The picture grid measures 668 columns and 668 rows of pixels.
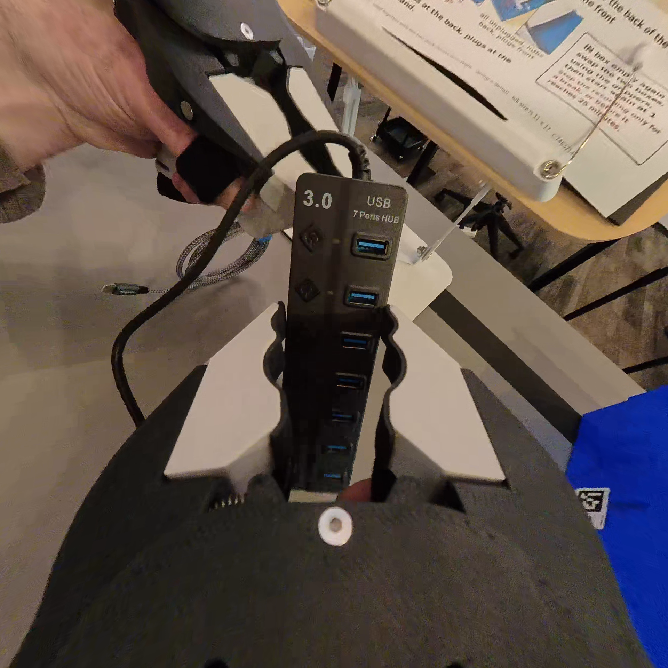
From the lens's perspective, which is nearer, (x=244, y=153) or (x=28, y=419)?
(x=244, y=153)

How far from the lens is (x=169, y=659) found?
0.037m

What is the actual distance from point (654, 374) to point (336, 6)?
2616 mm

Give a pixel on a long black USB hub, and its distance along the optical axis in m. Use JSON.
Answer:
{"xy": [343, 231], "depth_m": 0.117}

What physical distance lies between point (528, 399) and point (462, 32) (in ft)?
1.110

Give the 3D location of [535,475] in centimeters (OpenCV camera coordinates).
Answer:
(4.5, 3.1, 6.2)

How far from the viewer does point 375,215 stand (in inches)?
4.56

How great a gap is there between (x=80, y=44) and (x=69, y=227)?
18.0 cm

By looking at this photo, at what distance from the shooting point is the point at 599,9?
176mm

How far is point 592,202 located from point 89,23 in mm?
283

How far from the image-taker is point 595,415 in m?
0.319

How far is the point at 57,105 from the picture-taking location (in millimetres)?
142

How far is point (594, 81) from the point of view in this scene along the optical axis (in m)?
0.175

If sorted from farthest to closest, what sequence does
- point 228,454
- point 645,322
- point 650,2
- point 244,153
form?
point 645,322, point 650,2, point 244,153, point 228,454

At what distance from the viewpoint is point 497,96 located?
178mm

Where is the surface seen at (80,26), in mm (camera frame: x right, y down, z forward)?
(-106, -128, 117)

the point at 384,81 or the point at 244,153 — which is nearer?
the point at 244,153

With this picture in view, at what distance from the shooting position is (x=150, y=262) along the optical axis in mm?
254
